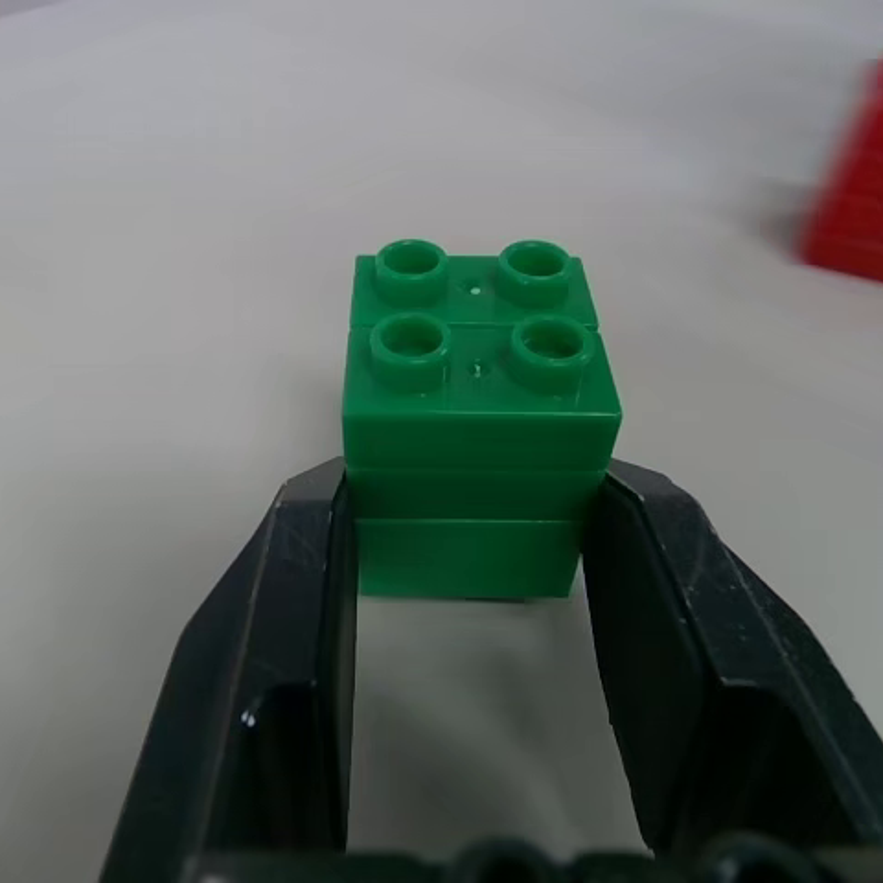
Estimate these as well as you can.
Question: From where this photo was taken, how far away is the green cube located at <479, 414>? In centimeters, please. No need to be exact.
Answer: Around 8 cm.

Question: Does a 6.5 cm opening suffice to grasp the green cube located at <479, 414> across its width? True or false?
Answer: true

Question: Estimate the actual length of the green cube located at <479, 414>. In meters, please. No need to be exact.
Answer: It comes to about 0.05 m.

